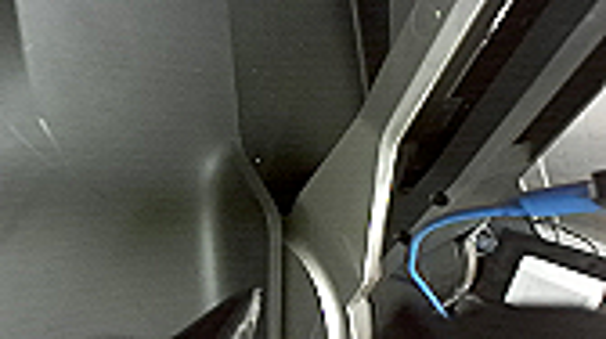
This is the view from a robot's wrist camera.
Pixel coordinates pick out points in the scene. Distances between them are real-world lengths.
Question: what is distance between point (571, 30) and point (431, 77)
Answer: The vector from point (571, 30) to point (431, 77) has a length of 57 mm.

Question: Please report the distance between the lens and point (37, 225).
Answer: From where the picture was taken, point (37, 225) is about 176 mm away.

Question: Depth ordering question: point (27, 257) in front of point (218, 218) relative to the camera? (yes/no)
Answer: Yes.

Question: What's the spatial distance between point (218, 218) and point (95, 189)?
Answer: Taking depth into account, point (218, 218) and point (95, 189) are 78 mm apart.

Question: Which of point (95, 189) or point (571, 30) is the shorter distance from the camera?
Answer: Looking at point (95, 189) and point (571, 30), the camera sits closer to point (571, 30).

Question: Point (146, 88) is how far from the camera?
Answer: The distance from the camera to point (146, 88) comes out to 203 mm.

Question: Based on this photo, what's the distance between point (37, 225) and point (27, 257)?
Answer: The 3D distance between point (37, 225) and point (27, 257) comes to 18 mm.

